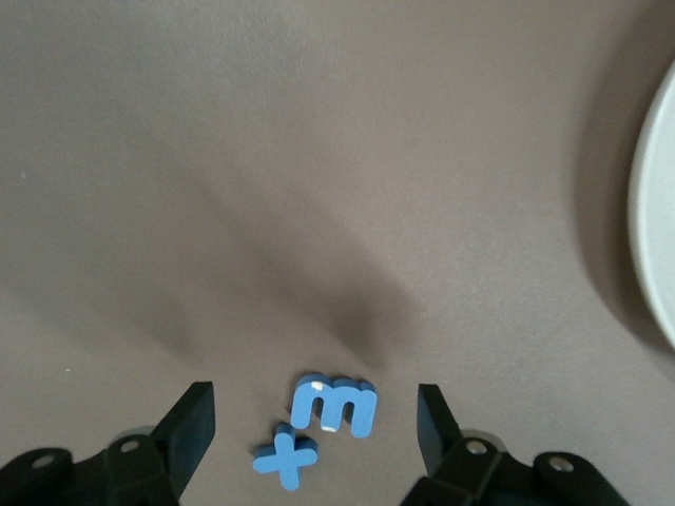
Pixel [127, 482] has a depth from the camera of 3 inches.
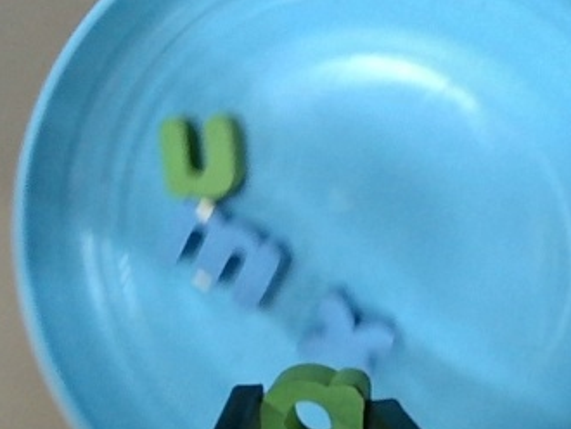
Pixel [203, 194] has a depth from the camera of 8 inches.
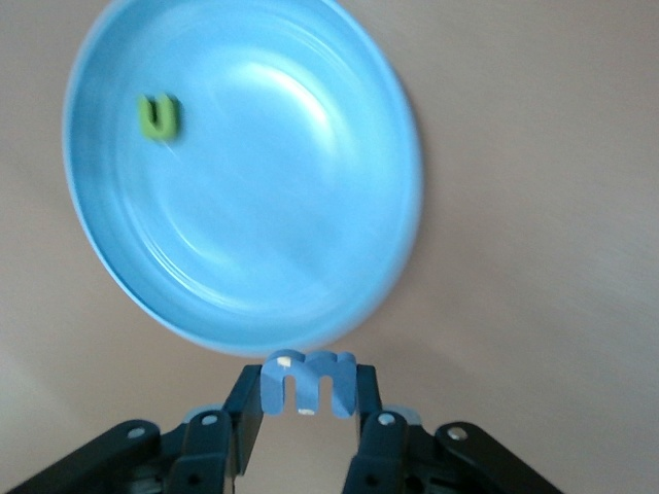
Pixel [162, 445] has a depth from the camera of 4 inches.
